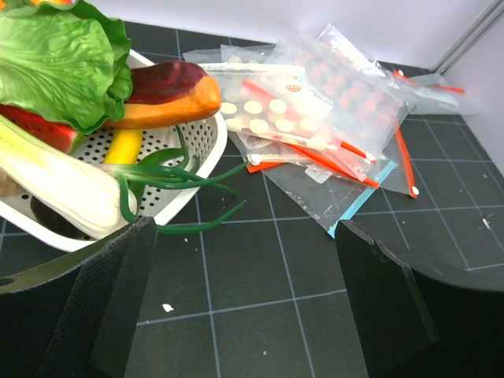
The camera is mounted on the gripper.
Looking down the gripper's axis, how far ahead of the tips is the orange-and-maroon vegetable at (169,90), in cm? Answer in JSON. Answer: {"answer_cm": 22.8}
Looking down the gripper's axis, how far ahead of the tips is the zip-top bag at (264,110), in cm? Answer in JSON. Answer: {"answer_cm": 32.9}
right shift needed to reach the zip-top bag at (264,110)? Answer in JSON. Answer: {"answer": true}
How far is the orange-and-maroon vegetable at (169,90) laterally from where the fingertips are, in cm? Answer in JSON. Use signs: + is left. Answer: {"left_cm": 8.8}
